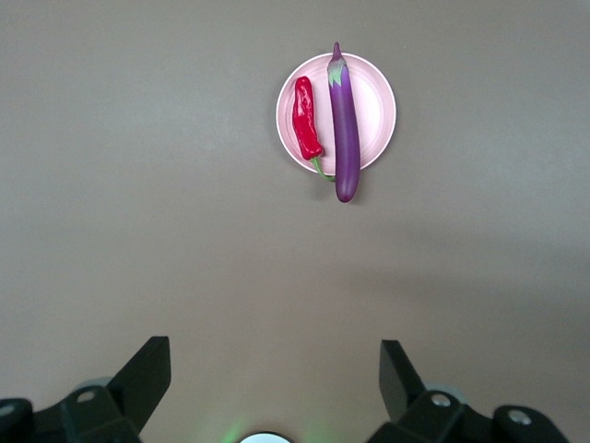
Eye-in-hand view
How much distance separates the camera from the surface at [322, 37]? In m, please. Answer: about 0.603 meters
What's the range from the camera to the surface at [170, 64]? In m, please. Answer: about 0.626 meters
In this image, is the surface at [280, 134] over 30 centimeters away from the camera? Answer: yep
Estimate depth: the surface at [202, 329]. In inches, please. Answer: about 27.5 inches
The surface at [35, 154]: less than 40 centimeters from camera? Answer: nope
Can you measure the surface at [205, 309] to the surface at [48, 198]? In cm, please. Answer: about 36.7 centimeters
